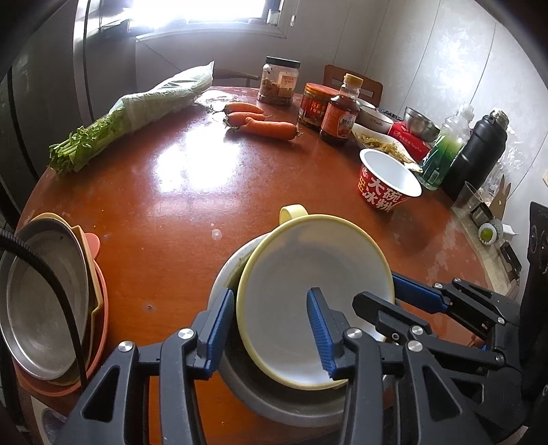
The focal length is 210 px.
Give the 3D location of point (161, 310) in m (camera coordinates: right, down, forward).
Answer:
(-0.092, 0.059, 0.150)

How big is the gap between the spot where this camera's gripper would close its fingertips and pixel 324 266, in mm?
44

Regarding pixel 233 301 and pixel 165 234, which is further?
pixel 165 234

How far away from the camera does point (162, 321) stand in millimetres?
145

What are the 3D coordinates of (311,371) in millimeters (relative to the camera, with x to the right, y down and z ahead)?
(25, 84, 112)

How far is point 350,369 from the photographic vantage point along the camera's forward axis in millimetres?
63

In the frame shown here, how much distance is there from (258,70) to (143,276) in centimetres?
137.9

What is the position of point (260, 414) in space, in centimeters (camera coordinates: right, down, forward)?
(-0.7, 9.8, 8.7)

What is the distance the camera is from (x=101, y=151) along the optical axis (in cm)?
24.9

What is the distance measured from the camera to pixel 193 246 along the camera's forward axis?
0.192 meters

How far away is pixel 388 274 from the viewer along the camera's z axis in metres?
0.137

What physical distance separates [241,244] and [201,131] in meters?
0.256

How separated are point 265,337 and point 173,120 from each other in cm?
43.2

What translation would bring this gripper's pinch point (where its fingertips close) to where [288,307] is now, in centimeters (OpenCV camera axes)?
(1.1, 1.0, 0.2)

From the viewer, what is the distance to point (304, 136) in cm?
38.1

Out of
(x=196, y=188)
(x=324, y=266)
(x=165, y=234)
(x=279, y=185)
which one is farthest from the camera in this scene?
(x=279, y=185)

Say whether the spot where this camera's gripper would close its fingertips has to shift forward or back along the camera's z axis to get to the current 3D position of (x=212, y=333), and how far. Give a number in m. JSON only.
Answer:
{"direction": "back", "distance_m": 0.051}

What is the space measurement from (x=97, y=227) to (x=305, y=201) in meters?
0.258

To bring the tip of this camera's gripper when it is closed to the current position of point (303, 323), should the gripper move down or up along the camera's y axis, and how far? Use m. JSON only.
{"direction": "down", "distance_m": 0.022}

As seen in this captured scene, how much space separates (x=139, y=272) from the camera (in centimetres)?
16.4

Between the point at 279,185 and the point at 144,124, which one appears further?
the point at 144,124

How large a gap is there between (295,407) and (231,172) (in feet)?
0.873

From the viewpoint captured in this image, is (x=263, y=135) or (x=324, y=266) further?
(x=263, y=135)

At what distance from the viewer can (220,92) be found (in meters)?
0.513

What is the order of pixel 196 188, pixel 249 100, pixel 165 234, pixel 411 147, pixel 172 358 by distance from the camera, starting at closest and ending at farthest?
1. pixel 172 358
2. pixel 165 234
3. pixel 196 188
4. pixel 411 147
5. pixel 249 100

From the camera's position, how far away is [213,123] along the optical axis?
14.13 inches

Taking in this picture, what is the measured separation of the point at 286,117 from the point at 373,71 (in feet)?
3.970
